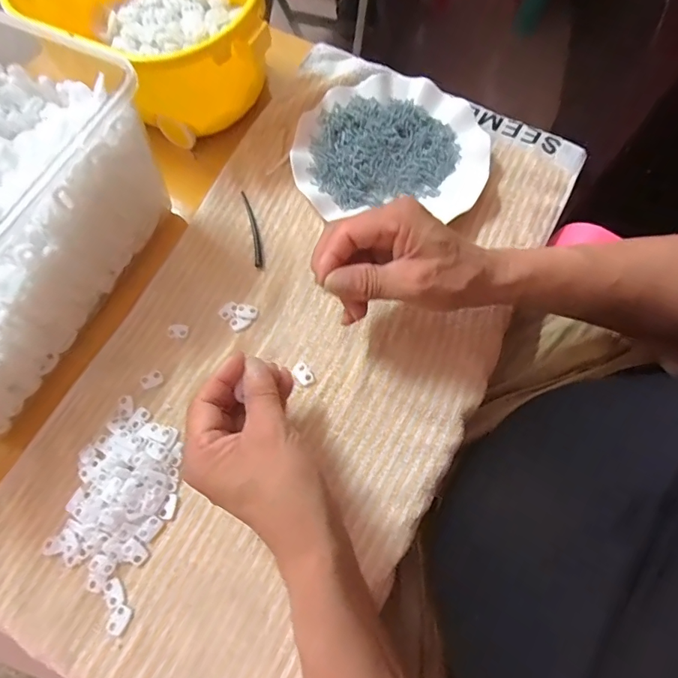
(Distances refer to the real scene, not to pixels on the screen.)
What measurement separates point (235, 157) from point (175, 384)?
0.790 ft

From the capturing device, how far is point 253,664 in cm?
28.9

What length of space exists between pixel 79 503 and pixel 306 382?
0.638 feet

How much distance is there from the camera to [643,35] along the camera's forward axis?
39.32 inches

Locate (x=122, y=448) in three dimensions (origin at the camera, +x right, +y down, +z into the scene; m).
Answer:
(-0.168, 0.085, 0.332)

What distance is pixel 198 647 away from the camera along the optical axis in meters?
0.294

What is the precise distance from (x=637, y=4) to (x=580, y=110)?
291 mm

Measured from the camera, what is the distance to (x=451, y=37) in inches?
43.52

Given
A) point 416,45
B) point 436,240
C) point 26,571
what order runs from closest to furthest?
point 436,240 < point 26,571 < point 416,45

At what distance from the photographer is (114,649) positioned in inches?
11.67

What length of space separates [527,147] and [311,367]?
0.310 m

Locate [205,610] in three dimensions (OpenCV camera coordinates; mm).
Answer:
(-95, 192, 302)

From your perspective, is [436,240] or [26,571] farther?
[26,571]

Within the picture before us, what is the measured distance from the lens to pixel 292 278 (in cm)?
39.1

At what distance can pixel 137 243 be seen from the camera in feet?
1.253

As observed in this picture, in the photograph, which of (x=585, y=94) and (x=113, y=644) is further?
(x=585, y=94)

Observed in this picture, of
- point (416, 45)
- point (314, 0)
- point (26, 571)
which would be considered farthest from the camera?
point (314, 0)

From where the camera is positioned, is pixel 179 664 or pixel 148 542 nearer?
pixel 179 664

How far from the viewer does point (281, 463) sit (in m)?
0.246

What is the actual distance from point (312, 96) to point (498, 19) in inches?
39.38

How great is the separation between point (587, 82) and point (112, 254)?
131.7cm

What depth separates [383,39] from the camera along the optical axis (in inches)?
41.76

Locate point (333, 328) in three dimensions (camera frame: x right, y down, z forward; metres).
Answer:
(-0.005, -0.009, 0.373)
